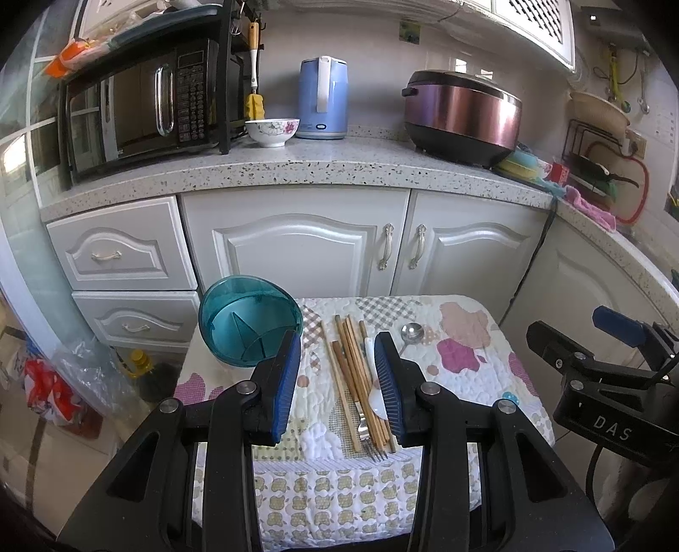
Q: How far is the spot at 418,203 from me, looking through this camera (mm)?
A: 477 mm
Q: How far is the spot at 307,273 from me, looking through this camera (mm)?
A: 547 mm
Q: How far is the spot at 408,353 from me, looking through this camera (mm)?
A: 409 mm
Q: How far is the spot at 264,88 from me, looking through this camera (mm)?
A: 655 mm
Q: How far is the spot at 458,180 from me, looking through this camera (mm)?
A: 433 mm
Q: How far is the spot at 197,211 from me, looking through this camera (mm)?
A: 433 mm
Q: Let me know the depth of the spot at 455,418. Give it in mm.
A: 62 mm
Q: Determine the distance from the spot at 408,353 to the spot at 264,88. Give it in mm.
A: 843 mm
